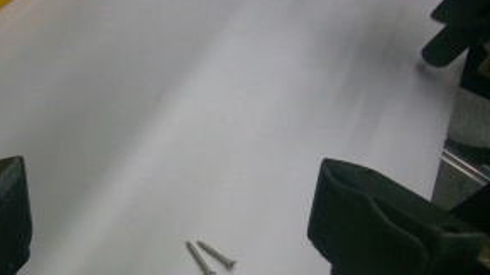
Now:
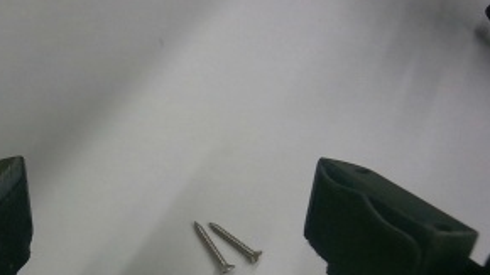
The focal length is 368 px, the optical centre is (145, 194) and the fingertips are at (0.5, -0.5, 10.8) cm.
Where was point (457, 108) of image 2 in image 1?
[396, 135]
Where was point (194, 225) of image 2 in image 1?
[186, 243]
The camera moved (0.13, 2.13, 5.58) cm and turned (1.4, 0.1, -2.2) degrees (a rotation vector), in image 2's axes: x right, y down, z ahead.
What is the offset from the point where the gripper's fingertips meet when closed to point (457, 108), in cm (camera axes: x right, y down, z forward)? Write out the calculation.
Same point in image 1: (396, 135)
Lens distortion: small
Corrected for the turn = (396, 135) rotated by (-1.4, -0.1, 2.2) degrees = (396, 154)
Shift in x = 396 − 457 = -61 px
Pixels from centre = 396 − 145 = 251 px
Depth = (focal length × move right − pixels from centre × move ahead) / shift = (368 × 0.13 − 251 × 5.58) / (-61) = (47.84 − 1400.58) / (-61) = -1352.74 / (-61) = 22.2 cm
Right of the camera ≈ 19.0 cm
Down from the camera ≈ -5.2 cm
Offset = (right, down, depth) − fingertips = (19.0, -5.2, 22.2) − (0.5, -0.5, 10.8) = (18.5, -4.7, 11.4) cm
Would the fingertips close on that exact spot? no
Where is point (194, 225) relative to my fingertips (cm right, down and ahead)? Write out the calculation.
Same point in image 1: (186, 243)
Lens distortion: small
Corrected for the turn = (186, 243) rotated by (-1.4, -0.1, 2.2) degrees = (183, 254)
Shift in y = 254 − 225 = 29 px
Pixels from centre = 254 − 194 = 60 px
Depth = (focal length × move down − pixels from centre × move ahead) / shift = (368 × 2.13 − 60 × 5.58) / 29 = (783.84 − 334.8) / 29 = 449.04 / 29 = 15.5 cm
Right of the camera = (x − centre x) × depth / focal length = (194 − 145) × 15.5 / 368 = 2.1 cm
Down from the camera = (y − centre y) × depth / focal length = (225 − 194) × 15.5 / 368 = 1.3 cm
Offset = (right, down, depth) − fingertips = (2.1, 1.3, 15.5) − (0.5, -0.5, 10.8) = (1.6, 1.8, 4.7) cm
Would the fingertips close on that exact spot? no
